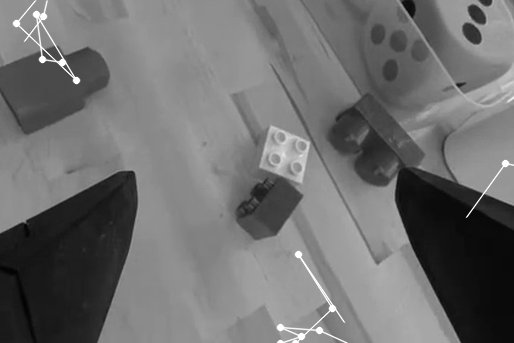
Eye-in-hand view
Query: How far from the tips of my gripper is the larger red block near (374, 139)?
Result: About 19.7 centimetres.
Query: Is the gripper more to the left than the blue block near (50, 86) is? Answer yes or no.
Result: No.
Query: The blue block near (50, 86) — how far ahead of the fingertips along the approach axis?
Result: About 11.3 centimetres.
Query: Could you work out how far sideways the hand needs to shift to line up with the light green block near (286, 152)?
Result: Right by 2.0 centimetres.
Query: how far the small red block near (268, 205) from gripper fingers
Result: About 12.8 centimetres.
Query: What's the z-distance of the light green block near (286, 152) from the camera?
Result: About 26.4 centimetres.
